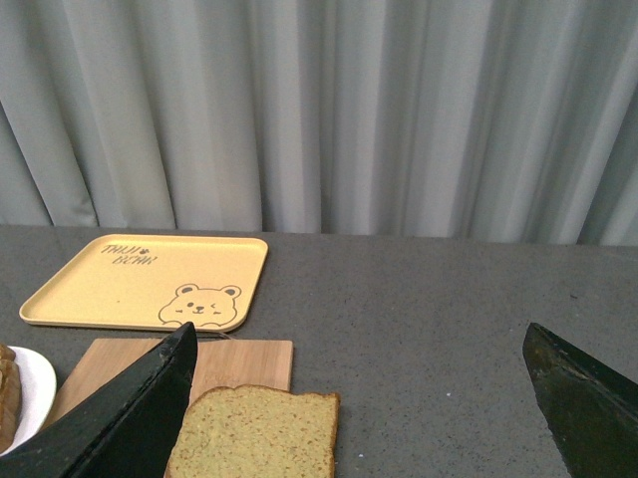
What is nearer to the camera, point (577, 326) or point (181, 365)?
point (181, 365)

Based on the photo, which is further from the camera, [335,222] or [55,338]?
[335,222]

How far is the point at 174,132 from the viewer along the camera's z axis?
0.657m

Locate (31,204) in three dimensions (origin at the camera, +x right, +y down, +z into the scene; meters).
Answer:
(-0.534, -0.073, 0.728)

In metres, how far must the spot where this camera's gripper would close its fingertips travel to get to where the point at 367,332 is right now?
0.416

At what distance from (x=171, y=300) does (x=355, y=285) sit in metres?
0.263

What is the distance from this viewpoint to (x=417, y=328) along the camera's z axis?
50.9cm

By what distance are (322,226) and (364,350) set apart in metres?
0.340

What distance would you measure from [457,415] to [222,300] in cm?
32.9

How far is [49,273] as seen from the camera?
2.045ft

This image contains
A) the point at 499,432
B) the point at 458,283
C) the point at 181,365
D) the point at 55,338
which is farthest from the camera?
the point at 458,283

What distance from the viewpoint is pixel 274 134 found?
0.666 m

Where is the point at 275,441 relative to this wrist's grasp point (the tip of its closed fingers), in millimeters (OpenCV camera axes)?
(-46, 149, 242)

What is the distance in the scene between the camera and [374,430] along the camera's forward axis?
383 mm

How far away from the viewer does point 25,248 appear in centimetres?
68.7

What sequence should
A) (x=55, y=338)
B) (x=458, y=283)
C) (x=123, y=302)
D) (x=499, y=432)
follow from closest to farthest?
(x=499, y=432)
(x=55, y=338)
(x=123, y=302)
(x=458, y=283)

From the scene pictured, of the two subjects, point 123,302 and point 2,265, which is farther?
point 2,265

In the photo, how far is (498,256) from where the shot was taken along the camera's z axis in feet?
2.182

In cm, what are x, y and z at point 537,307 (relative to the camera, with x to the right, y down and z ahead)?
(30.2, 8.8, 54.7)

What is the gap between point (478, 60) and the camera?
0.574m

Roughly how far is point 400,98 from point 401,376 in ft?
1.426

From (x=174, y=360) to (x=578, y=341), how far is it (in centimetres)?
54.5

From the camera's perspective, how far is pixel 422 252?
67.6 centimetres

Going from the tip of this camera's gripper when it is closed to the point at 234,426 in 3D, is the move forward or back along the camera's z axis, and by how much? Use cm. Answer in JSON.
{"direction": "forward", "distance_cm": 25.3}

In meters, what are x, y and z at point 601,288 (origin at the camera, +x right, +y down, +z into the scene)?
(0.418, 0.066, 0.584)

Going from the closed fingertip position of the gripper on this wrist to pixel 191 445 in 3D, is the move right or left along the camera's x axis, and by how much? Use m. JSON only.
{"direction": "left", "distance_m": 0.118}

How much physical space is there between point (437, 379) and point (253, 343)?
0.694 feet
